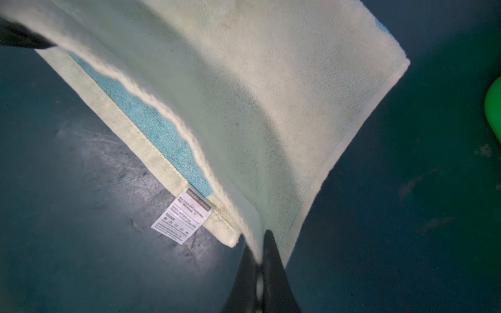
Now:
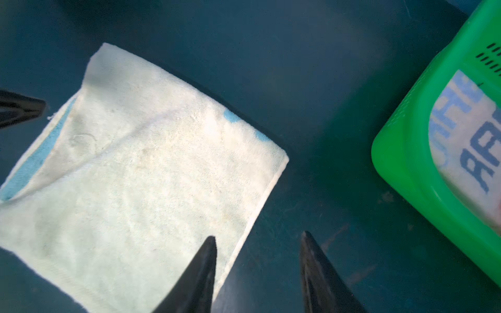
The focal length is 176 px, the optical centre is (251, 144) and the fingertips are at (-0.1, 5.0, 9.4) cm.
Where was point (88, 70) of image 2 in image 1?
out of view
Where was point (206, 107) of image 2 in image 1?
out of view
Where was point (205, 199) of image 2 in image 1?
[300, 87]
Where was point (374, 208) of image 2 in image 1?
[468, 158]
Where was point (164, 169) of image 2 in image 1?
[255, 37]
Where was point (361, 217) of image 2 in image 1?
[453, 164]
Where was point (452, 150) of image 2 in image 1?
out of view
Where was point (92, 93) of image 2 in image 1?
out of view
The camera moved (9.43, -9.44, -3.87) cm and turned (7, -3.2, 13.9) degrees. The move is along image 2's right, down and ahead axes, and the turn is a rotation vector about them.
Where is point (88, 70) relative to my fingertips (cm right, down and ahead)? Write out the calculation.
Same point in image 1: out of view, so can't triangulate
Estimated depth ≈ 21.1 cm
Right of the camera ≈ -19.7 cm
Down from the camera ≈ -8.4 cm
From the fingertips = (right, down, depth) − fingertips = (-19.7, -8.4, 21.1) − (-0.1, 5.0, 9.4) = (-19.6, -13.4, 11.7) cm
Between the fingers? no
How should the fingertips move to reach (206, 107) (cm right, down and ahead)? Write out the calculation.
Same point in image 1: out of view, so can't triangulate
Estimated depth ≈ 20.9 cm
Right of the camera ≈ -5.3 cm
Down from the camera ≈ -4.2 cm
From the fingertips = (right, down, depth) − fingertips = (-5.3, -4.2, 20.9) − (-0.1, 5.0, 9.4) = (-5.2, -9.2, 11.5) cm
Between the fingers? no
